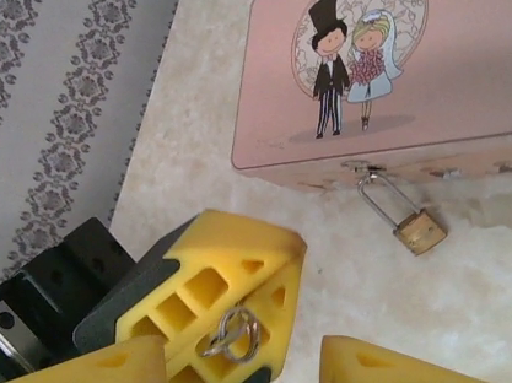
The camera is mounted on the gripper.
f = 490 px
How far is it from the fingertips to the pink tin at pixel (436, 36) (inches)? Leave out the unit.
11.1
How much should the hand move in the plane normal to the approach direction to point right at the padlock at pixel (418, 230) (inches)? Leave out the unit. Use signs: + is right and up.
(5.2, -4.6)
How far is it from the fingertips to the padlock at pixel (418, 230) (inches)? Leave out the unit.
11.5
